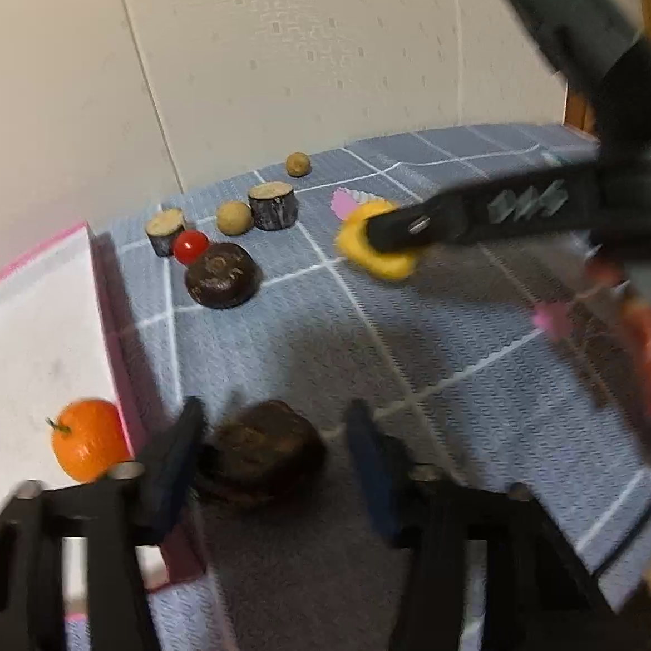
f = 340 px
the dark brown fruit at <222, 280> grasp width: 0.041 m
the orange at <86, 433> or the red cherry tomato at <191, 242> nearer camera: the orange
